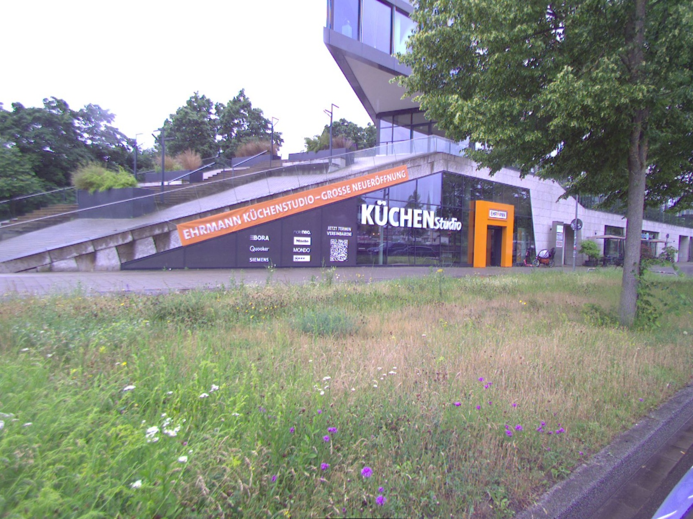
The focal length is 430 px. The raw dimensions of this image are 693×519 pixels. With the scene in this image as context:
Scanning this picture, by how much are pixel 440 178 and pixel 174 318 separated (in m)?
42.2

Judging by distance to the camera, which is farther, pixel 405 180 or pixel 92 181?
pixel 405 180

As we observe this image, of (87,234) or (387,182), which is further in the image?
(387,182)

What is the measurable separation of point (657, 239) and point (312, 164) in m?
41.8

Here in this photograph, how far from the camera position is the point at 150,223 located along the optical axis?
51.4ft

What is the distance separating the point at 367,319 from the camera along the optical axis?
689 centimetres

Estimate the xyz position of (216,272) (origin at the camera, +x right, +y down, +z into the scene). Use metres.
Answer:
(-4.59, 0.45, 15.37)

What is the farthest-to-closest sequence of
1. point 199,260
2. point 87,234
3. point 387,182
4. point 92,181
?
point 387,182
point 92,181
point 199,260
point 87,234

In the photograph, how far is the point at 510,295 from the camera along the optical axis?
10013 millimetres

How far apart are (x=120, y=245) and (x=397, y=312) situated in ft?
39.1

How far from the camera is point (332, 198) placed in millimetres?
19887

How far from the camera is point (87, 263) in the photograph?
14.5 m

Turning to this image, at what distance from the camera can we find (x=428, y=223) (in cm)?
2373

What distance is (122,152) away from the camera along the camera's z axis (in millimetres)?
44717

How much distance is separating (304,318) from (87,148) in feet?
142

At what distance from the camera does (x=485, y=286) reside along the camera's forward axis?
11516 mm

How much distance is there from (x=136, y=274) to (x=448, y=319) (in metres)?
10.8

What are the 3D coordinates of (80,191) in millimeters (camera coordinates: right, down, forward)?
(-11706, -2870, 19317)

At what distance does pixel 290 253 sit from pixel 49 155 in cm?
2859

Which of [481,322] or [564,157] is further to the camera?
[564,157]

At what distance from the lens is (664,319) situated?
25.1 ft

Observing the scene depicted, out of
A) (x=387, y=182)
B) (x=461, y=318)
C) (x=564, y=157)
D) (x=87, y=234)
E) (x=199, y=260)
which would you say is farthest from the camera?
(x=387, y=182)

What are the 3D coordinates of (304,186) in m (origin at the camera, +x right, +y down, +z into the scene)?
(-1.86, -3.12, 19.06)
